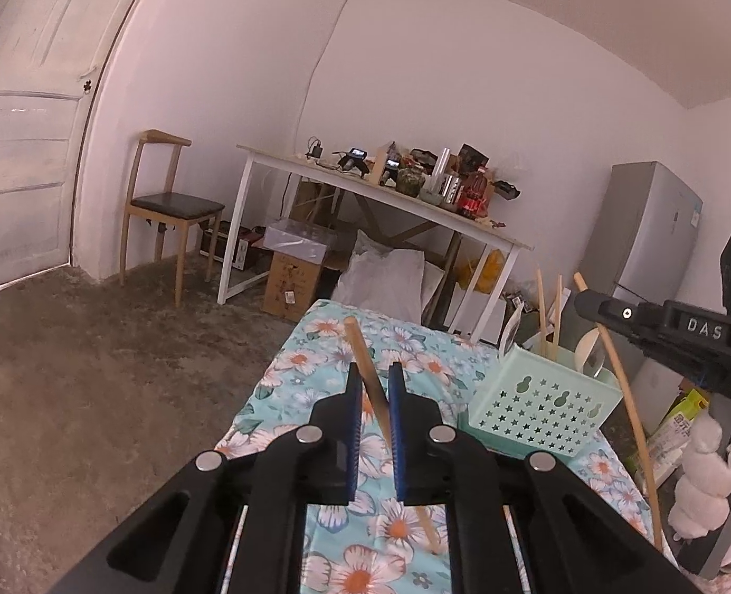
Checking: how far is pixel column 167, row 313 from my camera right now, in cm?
About 118.5 centimetres.
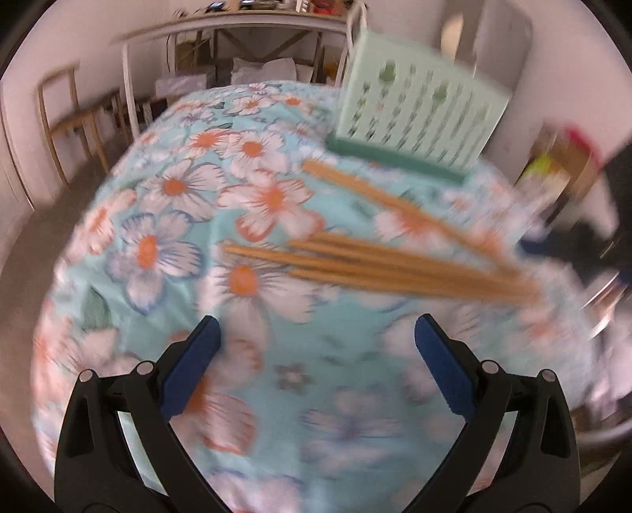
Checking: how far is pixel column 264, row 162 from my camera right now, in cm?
About 18.6 centimetres.
